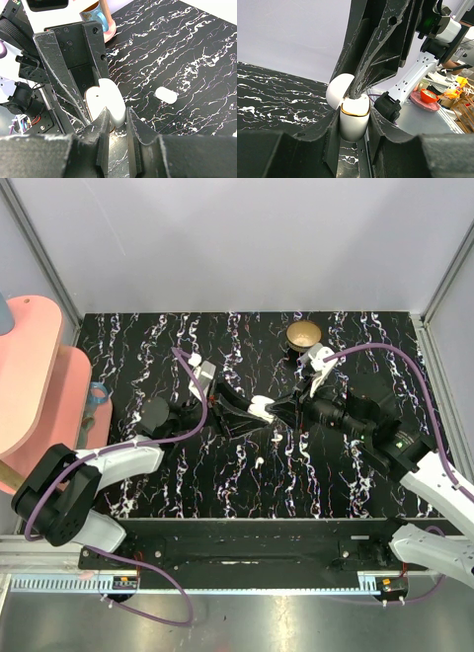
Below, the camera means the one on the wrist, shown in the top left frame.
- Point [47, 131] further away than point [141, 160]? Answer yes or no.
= yes
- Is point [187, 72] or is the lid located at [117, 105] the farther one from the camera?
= point [187, 72]
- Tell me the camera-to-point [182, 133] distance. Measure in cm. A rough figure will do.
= 40
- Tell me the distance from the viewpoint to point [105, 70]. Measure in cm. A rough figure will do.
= 17
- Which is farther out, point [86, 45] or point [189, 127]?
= point [189, 127]
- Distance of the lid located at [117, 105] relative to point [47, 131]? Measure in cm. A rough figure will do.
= 45
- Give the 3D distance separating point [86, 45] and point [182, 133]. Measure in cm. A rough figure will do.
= 36
